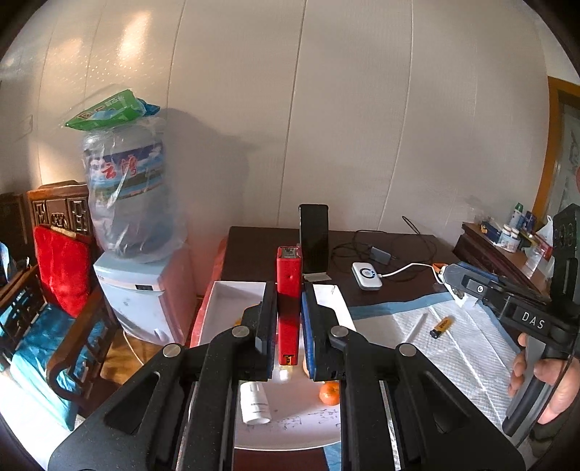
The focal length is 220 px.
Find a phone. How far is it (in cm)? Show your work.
Pixel: (313, 238)
Opposite edges: (299, 242), (329, 242)
Apparent span = 329 - 299 = 30 px
Physical span ≈ 7.3 cm
Distance = focal length · physical span / apparent span = 220 · 7.3 / 30 = 53.5 cm
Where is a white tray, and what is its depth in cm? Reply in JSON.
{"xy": [236, 300], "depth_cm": 42.7}
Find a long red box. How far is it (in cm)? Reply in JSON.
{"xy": [289, 286], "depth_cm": 10.8}
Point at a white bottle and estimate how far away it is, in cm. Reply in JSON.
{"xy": [254, 402], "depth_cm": 22.4}
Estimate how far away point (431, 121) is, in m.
0.624
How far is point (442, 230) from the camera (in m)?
0.871
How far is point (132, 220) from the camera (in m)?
0.455
